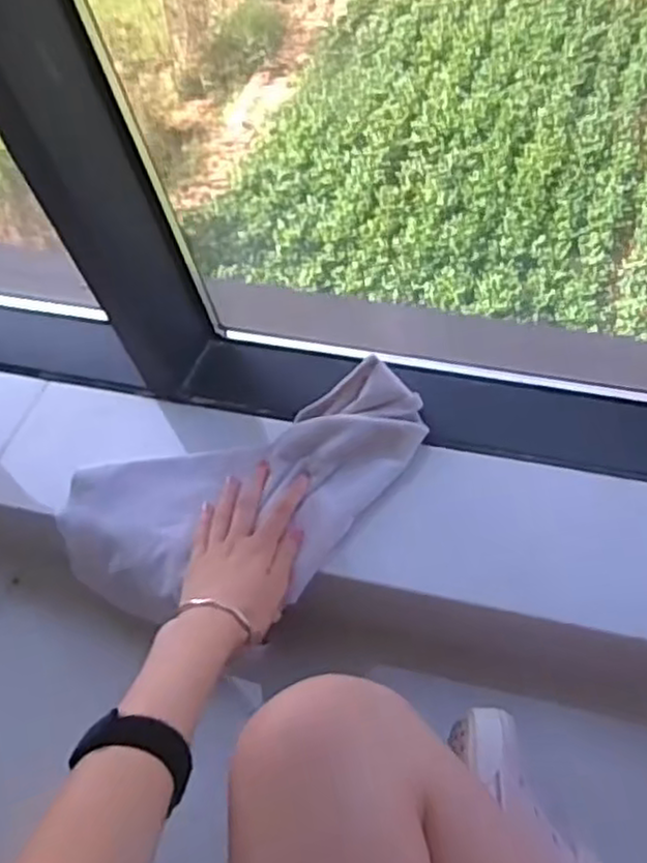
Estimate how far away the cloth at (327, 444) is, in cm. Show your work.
Edge pixels: (72, 570), (428, 431)
Actual size ≈ 33.8 cm
Size in pixels = sqrt((428 - 72)^2 + (570 - 431)^2) = 382 px
Focal length ≈ 730 px
Depth = focal length * actual size / size in pixels = 730 * 33.8 / 382 = 64.6 cm
